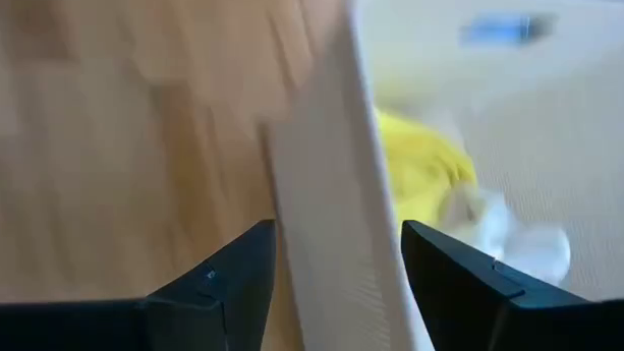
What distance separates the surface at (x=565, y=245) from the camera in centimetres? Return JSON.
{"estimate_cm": 30.3}
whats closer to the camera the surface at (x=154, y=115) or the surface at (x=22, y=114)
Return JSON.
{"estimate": "surface at (x=22, y=114)"}
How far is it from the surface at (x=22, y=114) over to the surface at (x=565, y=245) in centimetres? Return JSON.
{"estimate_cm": 46.7}
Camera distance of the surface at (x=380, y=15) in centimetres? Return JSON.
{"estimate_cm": 17.5}
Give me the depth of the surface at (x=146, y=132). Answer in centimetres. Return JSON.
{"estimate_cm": 28.5}
